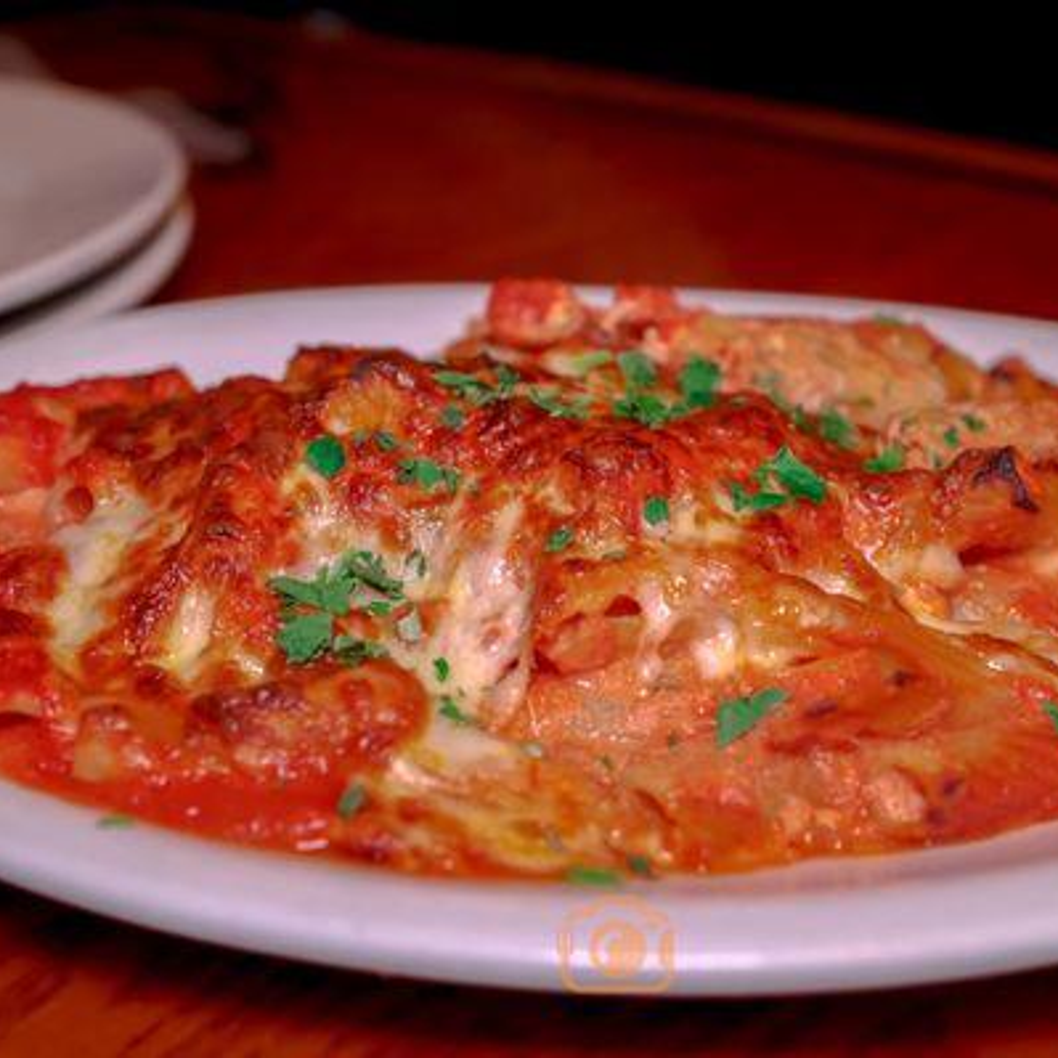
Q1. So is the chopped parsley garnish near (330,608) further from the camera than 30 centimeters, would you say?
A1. Yes

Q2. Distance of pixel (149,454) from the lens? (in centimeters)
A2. 49.4

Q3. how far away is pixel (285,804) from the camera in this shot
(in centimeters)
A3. 42.8

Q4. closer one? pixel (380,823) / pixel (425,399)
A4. pixel (380,823)

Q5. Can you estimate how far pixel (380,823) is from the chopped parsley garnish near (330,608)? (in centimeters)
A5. 4.9

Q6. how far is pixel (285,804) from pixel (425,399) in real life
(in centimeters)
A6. 8.8

